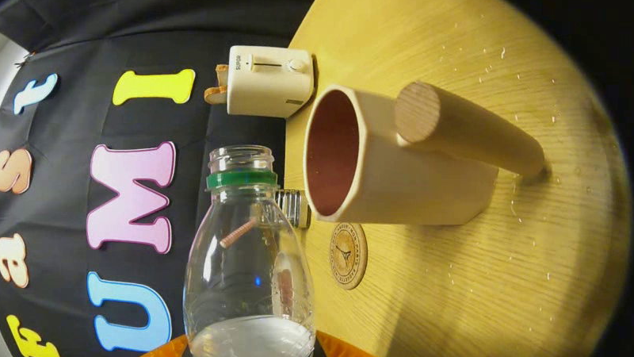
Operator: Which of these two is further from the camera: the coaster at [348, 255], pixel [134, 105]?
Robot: Pixel [134, 105].
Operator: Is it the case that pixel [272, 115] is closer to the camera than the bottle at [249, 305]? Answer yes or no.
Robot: No.
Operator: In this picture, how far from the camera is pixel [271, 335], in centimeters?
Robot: 8.3 centimeters.
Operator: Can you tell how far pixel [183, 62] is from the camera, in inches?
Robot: 29.5 inches.
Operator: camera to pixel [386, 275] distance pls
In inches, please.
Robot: 9.5 inches.
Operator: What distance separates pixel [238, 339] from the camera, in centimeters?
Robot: 7.9 centimeters.
